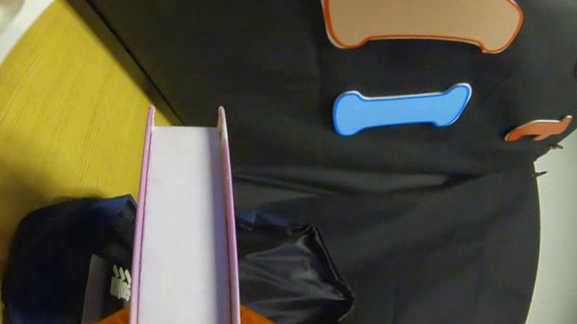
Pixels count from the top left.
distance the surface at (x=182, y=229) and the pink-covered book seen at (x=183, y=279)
0.9 in
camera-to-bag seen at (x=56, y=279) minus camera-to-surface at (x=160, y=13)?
-4.1 in
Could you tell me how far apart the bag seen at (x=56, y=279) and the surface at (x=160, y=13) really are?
14.7 in
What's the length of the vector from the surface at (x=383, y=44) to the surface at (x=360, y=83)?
3.9 in
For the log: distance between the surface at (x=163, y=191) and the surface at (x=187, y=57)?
14.0 in
